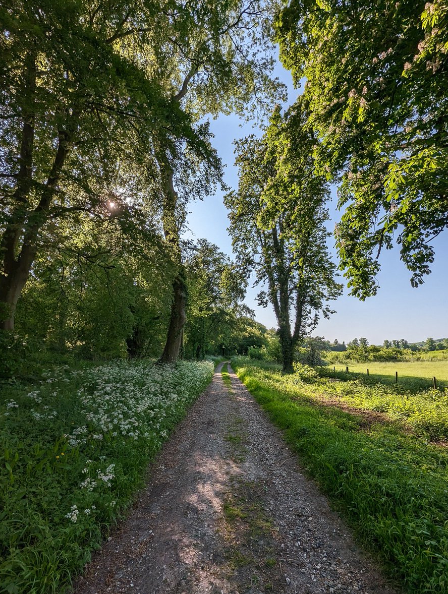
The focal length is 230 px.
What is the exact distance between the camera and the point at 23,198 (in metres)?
6.36

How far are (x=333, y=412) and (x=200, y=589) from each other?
6.90 metres

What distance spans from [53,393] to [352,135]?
9.22 metres

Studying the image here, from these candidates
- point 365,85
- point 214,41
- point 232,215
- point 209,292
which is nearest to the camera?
point 365,85

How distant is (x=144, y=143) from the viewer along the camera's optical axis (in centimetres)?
633

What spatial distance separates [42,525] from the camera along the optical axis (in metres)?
2.70

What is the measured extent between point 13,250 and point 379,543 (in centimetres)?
1148

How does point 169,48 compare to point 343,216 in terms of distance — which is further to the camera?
point 169,48

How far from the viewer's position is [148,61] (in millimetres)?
8321

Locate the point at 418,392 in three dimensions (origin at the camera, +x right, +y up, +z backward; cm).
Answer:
(1009, -498, -1177)

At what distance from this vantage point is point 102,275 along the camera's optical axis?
10572 mm

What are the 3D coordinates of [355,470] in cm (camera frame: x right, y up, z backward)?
(245, -325, -422)

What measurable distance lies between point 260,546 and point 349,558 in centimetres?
116

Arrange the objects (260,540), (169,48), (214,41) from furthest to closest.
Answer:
(169,48)
(214,41)
(260,540)

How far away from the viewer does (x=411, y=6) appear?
4.06 meters

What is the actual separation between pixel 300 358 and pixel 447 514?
2052 centimetres

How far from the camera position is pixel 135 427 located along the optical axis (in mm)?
5572

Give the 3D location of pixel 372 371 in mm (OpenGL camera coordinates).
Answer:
(16401, -8253, -25070)

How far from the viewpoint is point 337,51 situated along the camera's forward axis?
4.87 metres

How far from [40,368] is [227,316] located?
83.0ft

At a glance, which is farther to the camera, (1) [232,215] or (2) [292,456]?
(1) [232,215]

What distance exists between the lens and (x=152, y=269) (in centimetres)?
901

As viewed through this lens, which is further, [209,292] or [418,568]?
[209,292]
